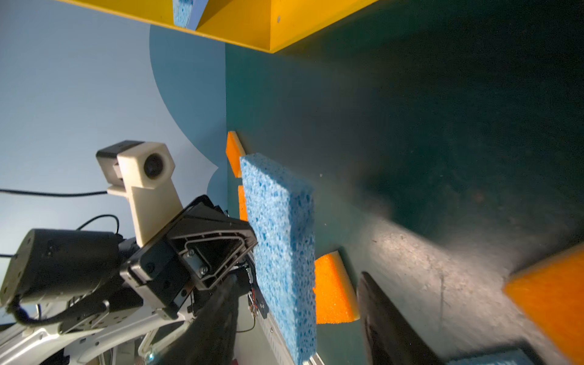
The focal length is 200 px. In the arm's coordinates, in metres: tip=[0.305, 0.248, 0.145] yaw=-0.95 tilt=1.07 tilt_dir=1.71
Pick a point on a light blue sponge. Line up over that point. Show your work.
Light blue sponge: at (281, 240)
Where the gripper would land: (430, 229)
Offset right in the picture ≈ -0.022 m
Offset up in the picture ≈ 0.011 m, after correcting for the viewing angle (in raw pixels, the point is below the landing spot)
Picture right, in the arm's axes = (cos(yaw), sin(yaw)) = (cos(-0.95), sin(-0.95)) = (0.582, -0.813)
Picture up, in the arm's axes = (-sin(yaw), cos(yaw)) = (0.813, 0.582)
Move = offset right * picture right + offset up * picture up = -0.022 * (0.582, -0.813) + 0.011 * (0.813, 0.582) = (-0.004, 0.024) m
Goal = tip + move = (0.305, 0.248) + (-0.004, 0.024) = (0.301, 0.272) m
Distance to move = sqrt((-0.004)^2 + 0.024^2) = 0.024 m
Lined up to begin with (within 0.02 m)? 0.024 >= 0.02, so no
